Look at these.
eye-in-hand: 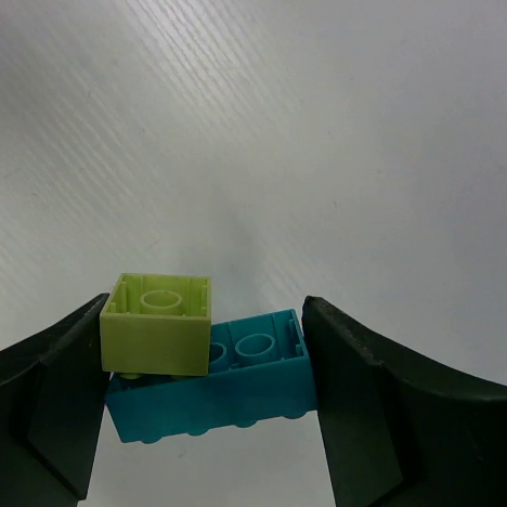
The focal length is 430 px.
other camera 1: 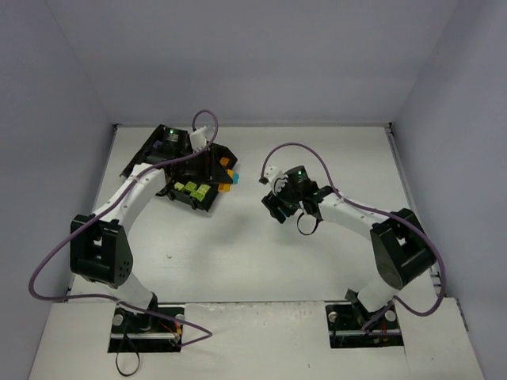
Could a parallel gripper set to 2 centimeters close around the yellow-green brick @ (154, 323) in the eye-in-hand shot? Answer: No.
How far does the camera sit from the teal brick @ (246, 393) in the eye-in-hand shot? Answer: 12.8 centimeters.
